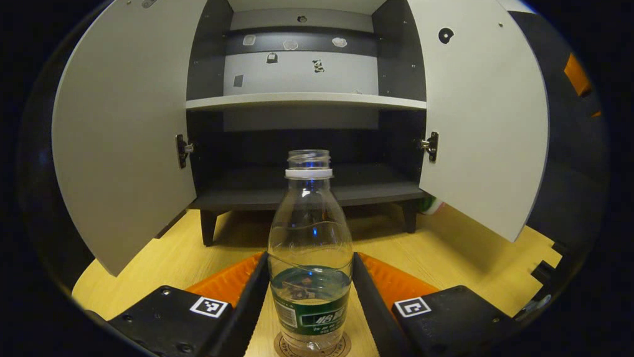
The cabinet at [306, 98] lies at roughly 29.2cm from the camera.
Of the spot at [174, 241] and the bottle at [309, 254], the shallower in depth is the bottle at [309, 254].
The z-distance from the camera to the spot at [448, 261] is 30.7cm.
